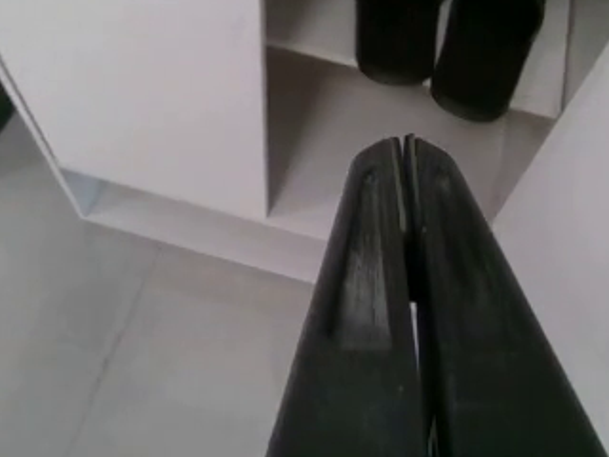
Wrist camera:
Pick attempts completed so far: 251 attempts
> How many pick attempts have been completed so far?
251 pick attempts have been completed so far.
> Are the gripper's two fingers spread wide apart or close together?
The gripper's two fingers are close together.
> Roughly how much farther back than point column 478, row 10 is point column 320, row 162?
approximately 20.7 cm
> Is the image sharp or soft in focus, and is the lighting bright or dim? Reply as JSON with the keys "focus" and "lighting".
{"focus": "soft", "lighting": "dim"}
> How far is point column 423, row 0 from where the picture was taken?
approximately 57.7 cm
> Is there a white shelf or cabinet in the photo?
Yes, there is a white shelf unit in the photo.
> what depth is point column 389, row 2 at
approximately 57.9 cm
